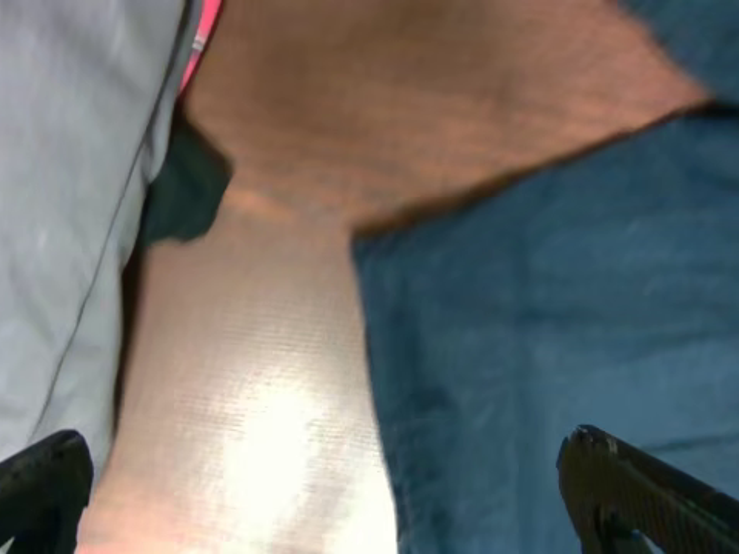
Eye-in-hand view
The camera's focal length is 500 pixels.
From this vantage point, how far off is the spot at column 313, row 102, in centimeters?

About 24.6 centimeters from the camera.

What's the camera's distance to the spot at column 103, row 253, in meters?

Looks like 0.209 meters.

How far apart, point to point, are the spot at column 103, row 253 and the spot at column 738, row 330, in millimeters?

311 millimeters or so.

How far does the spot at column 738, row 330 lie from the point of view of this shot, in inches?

It's roughly 10.6 inches from the lens.

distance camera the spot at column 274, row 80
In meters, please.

Estimated at 0.243 meters.

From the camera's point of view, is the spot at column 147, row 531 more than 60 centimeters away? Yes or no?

No

